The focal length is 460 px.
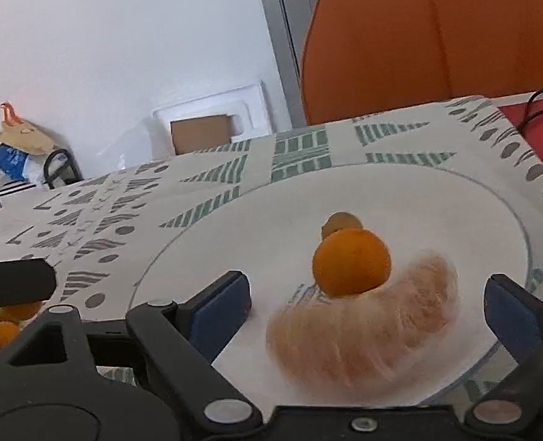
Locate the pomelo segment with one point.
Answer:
[370,336]

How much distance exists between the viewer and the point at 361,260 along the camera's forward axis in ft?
0.725

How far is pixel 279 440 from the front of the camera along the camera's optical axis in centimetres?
5.6

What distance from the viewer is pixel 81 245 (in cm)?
39.9

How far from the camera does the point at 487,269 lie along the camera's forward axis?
197 millimetres

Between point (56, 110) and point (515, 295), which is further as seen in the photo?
point (56, 110)

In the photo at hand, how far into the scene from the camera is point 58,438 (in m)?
0.053

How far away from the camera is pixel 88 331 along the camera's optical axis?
9.1cm

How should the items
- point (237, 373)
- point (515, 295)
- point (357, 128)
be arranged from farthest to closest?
point (357, 128) → point (237, 373) → point (515, 295)

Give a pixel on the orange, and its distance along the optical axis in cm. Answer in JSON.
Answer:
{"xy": [352, 268], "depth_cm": 22.2}

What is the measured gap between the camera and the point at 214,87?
1.704 meters

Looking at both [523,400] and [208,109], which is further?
[208,109]

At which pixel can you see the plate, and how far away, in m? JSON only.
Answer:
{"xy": [475, 206], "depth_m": 0.232}

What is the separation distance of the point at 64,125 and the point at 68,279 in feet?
5.675

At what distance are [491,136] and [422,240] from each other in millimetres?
156

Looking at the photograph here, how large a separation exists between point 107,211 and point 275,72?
4.320ft

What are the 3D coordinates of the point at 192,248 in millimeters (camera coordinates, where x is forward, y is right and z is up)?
(287, -50, -18)

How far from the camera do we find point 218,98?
1.707 metres

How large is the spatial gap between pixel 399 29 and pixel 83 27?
56.95 inches

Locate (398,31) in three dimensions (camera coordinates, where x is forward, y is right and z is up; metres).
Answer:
(0.672, 0.198, 0.303)
